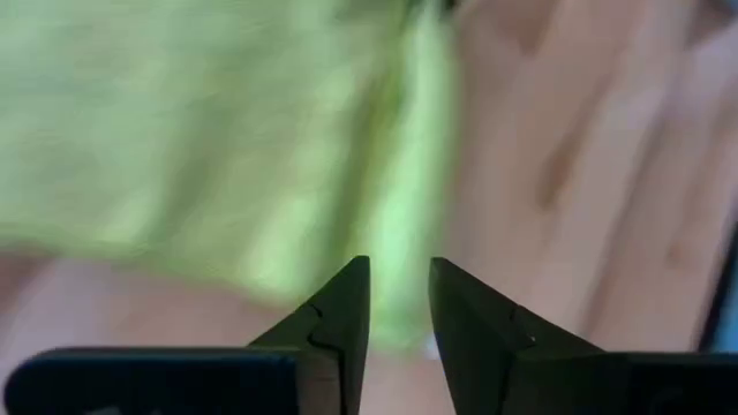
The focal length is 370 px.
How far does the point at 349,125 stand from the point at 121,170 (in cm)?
8.0

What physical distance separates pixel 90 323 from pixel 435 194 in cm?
13.2

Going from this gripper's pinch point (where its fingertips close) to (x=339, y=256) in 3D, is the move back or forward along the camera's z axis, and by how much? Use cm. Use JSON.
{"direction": "forward", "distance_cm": 3.7}

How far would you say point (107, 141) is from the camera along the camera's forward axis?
0.388 ft

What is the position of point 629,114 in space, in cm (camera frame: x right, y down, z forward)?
(14.6, -5.5, 21.0)

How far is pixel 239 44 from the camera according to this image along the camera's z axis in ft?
0.437

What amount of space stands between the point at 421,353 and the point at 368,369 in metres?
0.025

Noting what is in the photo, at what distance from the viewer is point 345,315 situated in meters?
0.069

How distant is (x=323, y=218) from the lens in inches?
5.67

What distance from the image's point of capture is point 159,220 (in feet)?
0.406

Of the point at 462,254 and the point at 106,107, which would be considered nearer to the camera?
the point at 106,107

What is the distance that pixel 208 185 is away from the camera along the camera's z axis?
129 millimetres

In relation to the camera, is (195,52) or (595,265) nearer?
(195,52)

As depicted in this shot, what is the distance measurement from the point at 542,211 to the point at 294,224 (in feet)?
0.404

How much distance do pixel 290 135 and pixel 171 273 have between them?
63 millimetres

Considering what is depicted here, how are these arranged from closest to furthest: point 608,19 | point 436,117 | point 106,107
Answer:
1. point 106,107
2. point 436,117
3. point 608,19

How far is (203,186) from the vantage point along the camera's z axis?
5.07 inches

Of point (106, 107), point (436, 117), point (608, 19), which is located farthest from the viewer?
point (608, 19)

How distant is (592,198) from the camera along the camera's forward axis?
199 mm

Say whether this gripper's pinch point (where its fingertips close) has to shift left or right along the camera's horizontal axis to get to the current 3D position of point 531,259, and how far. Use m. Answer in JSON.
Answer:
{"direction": "right", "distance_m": 0.068}

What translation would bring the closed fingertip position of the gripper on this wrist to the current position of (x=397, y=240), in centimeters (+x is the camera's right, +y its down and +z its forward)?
(0.0, -0.7, 4.3)

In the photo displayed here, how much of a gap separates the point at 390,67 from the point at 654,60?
0.173m

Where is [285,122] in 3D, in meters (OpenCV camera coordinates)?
(-0.032, -0.033, 0.139)

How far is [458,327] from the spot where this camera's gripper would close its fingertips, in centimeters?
3.0

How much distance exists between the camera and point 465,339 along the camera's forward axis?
0.078 m

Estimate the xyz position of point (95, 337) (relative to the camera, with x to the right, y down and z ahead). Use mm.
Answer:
(-88, 40, 117)

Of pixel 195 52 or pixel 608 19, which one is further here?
pixel 608 19
